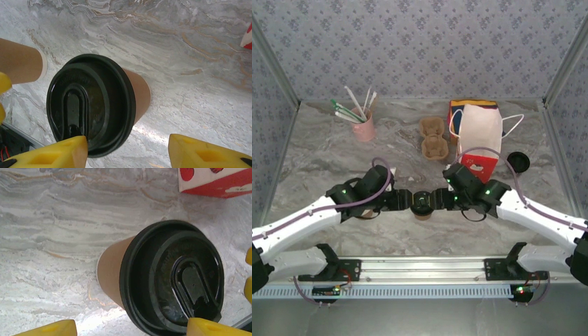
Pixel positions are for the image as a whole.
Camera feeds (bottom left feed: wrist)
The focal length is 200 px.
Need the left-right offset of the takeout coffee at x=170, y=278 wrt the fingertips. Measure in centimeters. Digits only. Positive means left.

-2.6

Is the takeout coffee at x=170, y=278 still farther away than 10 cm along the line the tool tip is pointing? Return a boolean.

False

